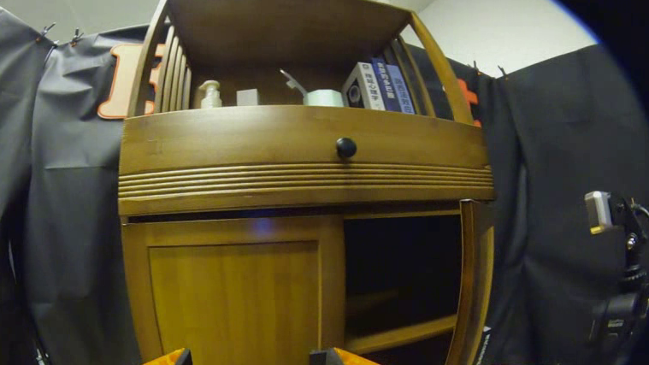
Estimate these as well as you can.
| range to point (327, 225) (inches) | 13 |
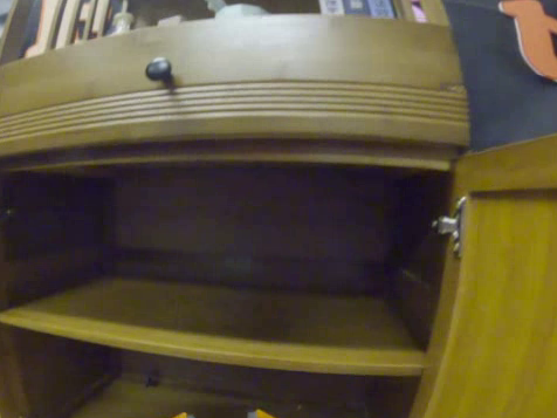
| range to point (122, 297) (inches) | 19 |
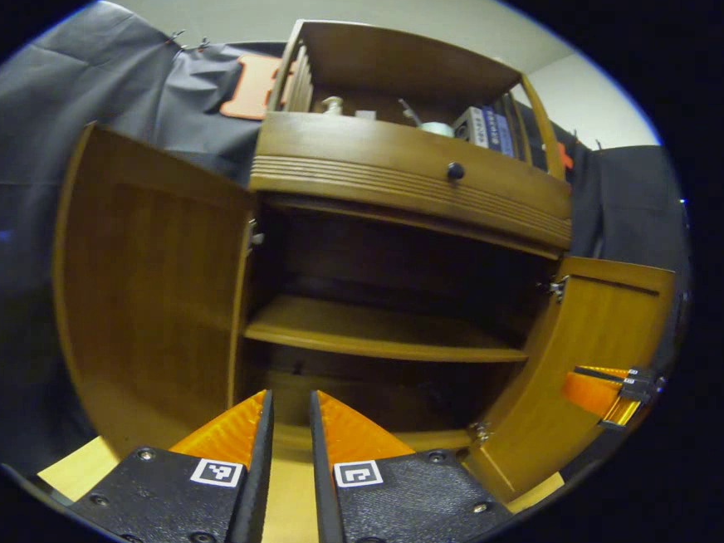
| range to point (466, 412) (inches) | 22 |
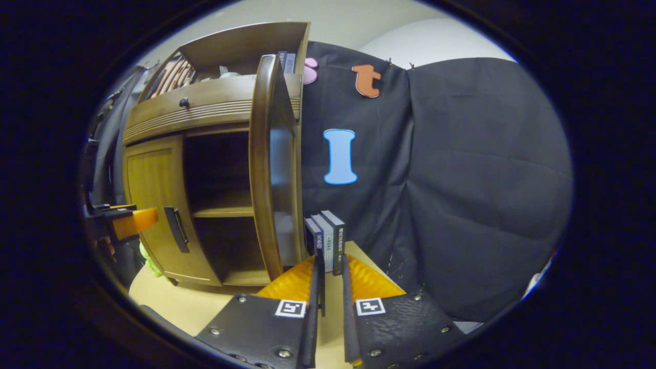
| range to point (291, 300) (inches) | 3 |
